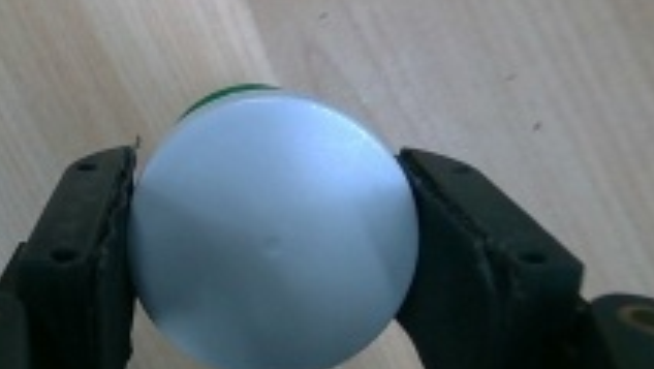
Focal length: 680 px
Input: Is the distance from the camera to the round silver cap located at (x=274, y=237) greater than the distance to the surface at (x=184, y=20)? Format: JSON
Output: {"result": false}
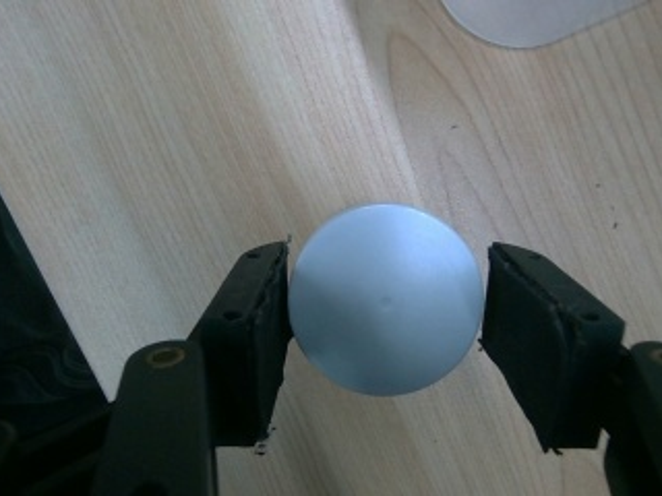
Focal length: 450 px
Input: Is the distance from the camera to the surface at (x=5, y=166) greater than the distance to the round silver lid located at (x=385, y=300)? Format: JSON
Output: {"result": true}
